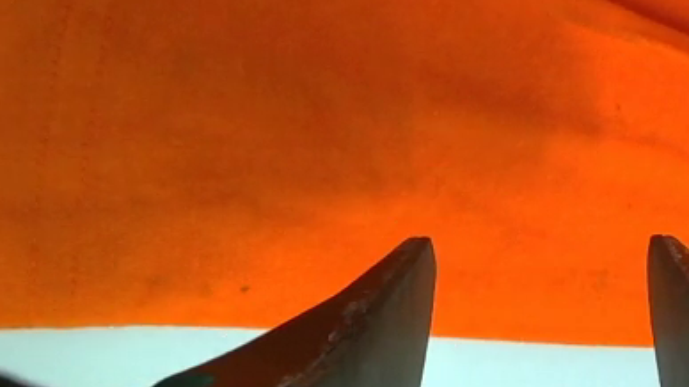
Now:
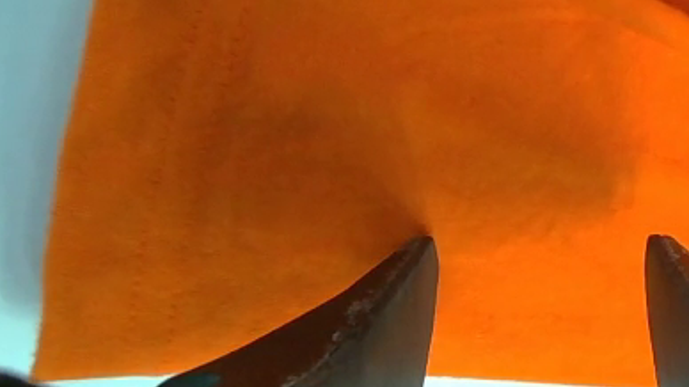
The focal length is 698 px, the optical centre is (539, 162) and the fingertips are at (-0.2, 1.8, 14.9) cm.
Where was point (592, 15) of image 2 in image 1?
out of view
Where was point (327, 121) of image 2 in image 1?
[211, 83]
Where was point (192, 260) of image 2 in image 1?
[89, 214]
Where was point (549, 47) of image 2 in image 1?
[415, 8]
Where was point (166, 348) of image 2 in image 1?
[71, 299]
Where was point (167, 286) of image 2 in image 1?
[66, 239]
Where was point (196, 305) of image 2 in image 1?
[97, 257]
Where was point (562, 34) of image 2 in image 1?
out of view
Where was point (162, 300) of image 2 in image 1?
[62, 252]
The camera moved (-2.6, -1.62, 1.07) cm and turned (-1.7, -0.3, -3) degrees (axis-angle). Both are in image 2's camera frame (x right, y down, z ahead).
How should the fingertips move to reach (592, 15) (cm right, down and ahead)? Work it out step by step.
Match in image 1: out of view, so can't triangulate
Depth ≈ 13.9 cm
Right of the camera = (x - centre x) × depth / focal length = (592 - 539) × 13.9 / 698 = 1.1 cm
Down from the camera = (y - centre y) × depth / focal length = (15 - 162) × 13.9 / 698 = -2.9 cm
From the fingertips = (right, down, depth) - fingertips = (1.1, -2.9, 13.9) - (-0.2, 1.8, 14.9) = (1.3, -4.7, -1.0) cm
Would the fingertips close on that exact spot? no
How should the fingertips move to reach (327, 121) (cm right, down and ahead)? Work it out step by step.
Match in image 1: (211, 83)
Lens distortion: small
Corrected for the turn = (211, 83) rotated by (1.7, 0.3, 3) degrees = (219, 45)
Disparity in x = 219 - 327 = -108 px
Pixels from centre = 219 - 539 = -320 px
Depth = (focal length × move right - pixels from centre × move ahead) / disparity = (698 × (-2.6) - (-320) × 1.07) / (-108) = (-1814.8 - (-342.4)) / (-108) = -1472.4 / (-108) = 13.6 cm
Right of the camera = (x - centre x) × depth / focal length = (327 - 539) × 13.6 / 698 = -4.1 cm
Down from the camera = (y - centre y) × depth / focal length = (121 - 162) × 13.6 / 698 = -0.8 cm
From the fingertips = (right, down, depth) - fingertips = (-4.1, -0.8, 13.6) - (-0.2, 1.8, 14.9) = (-3.9, -2.6, -1.3) cm
Would the fingertips close on that exact spot? no
